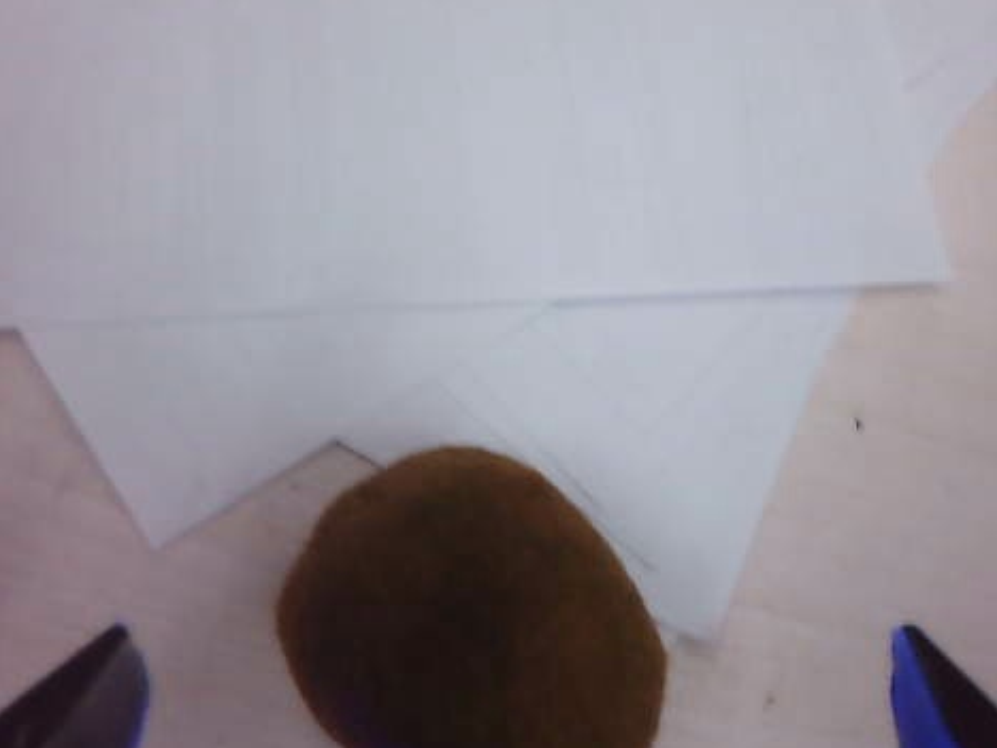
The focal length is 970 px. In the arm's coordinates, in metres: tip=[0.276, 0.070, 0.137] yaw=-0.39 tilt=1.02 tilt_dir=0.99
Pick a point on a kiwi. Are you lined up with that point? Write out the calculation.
Kiwi: pixel (469, 614)
Where the gripper would land if lowered vertically: (426, 665)
Offset right in the image ≈ 0.005 m
Offset up in the image ≈ 0.008 m
Image right, in the arm's axes = (cos(yaw), sin(yaw)) = (cos(-0.39), sin(-0.39)) = (0.925, -0.380)
Image up, in the arm's axes = (-sin(yaw), cos(yaw)) = (0.380, 0.925)
Move = offset right * image right + offset up * image up = 0.005 * (0.925, -0.380) + 0.008 * (0.380, 0.925) = (0.008, 0.006) m
Target = tip + move = (0.276, 0.070) + (0.008, 0.006) = (0.284, 0.076) m
Distance to move = sqrt(0.008^2 + 0.006^2) = 0.010 m
Lined up (within 0.02 m)? 0.010 < 0.02, so yes
